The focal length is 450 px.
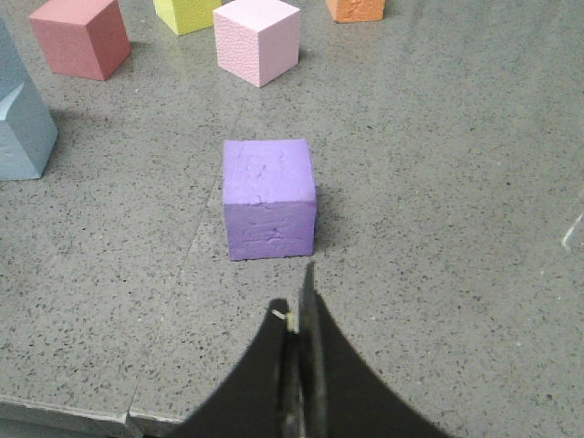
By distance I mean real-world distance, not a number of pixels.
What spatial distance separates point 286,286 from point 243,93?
22.7 centimetres

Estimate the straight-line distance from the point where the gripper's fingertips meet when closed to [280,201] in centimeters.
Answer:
16.3

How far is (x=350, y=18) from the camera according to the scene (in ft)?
1.801

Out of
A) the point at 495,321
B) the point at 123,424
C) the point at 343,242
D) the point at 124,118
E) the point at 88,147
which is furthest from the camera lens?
the point at 124,118

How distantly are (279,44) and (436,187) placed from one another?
0.210 m

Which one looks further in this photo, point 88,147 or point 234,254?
point 88,147

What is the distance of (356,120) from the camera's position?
423mm

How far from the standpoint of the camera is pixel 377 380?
76 millimetres

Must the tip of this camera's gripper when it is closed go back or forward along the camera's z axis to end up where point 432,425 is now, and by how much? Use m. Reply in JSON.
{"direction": "back", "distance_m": 0.053}

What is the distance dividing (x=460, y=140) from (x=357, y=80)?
0.417 ft

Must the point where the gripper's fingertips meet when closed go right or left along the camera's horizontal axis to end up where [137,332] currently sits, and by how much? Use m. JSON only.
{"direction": "left", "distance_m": 0.097}

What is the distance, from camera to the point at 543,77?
0.476m

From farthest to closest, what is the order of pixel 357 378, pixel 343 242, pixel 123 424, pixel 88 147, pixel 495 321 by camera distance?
pixel 88 147 > pixel 343 242 > pixel 495 321 > pixel 123 424 > pixel 357 378

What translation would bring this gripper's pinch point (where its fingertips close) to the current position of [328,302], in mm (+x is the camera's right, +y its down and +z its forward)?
(23, 30, 178)

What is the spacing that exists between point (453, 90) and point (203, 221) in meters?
0.291

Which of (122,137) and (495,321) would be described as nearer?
(495,321)

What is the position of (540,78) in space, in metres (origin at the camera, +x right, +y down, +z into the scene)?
(0.263, -0.136, 0.475)

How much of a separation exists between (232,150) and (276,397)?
244 millimetres

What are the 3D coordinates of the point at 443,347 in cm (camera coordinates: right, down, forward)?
(9.4, 8.4, 27.5)

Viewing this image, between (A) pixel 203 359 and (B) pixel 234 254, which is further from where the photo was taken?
(B) pixel 234 254

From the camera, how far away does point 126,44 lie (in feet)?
1.595

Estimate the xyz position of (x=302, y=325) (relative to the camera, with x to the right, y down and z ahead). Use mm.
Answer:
(3, 26, 98)

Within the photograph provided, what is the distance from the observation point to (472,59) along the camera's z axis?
1.636 ft

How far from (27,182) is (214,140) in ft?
0.504

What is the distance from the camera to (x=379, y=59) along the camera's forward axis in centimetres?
49.6

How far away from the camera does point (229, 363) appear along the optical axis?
26.7 centimetres

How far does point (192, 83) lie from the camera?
1.513 ft
